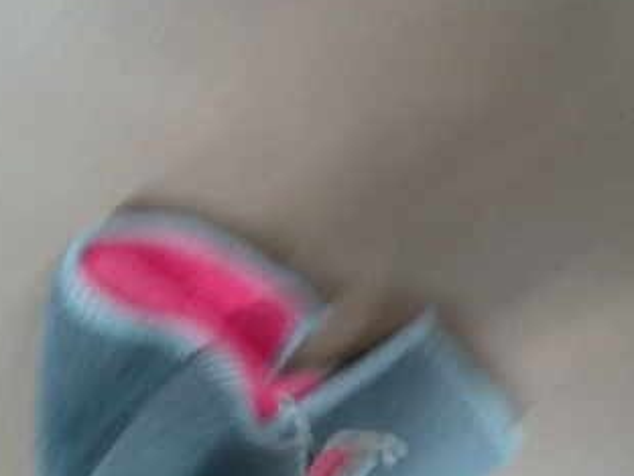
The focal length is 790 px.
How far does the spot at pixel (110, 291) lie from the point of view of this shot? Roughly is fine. Around 9 inches.
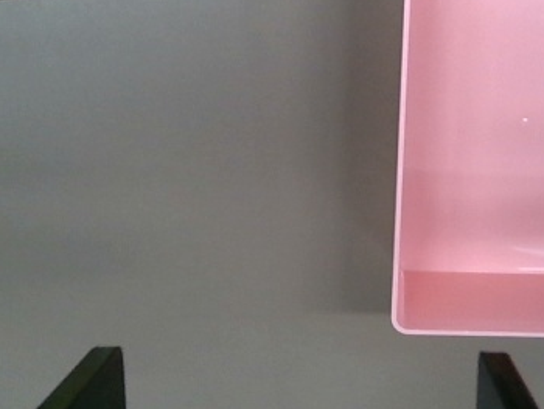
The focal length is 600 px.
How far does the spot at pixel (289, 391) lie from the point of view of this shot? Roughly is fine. Around 25 inches.
